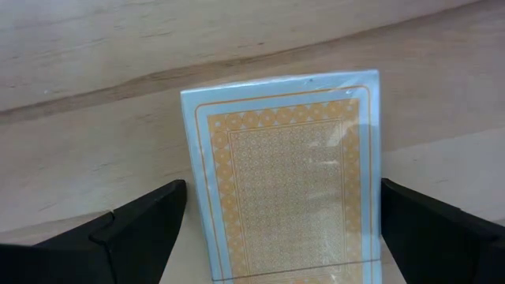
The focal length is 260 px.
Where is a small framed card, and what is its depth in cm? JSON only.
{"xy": [282, 132], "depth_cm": 8.4}
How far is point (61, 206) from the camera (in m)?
0.106
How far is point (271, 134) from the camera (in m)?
0.084
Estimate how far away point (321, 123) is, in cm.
8.4
